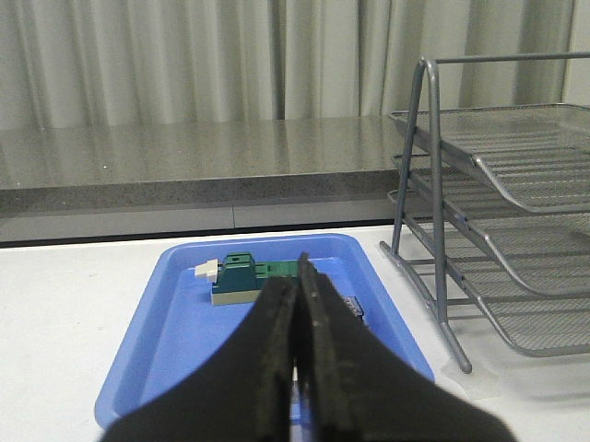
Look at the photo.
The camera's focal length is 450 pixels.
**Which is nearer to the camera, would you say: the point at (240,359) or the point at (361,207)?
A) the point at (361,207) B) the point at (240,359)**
B

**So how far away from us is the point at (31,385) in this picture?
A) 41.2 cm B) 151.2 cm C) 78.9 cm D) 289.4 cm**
A

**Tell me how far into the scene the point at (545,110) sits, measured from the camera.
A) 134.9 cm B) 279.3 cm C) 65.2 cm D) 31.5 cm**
C

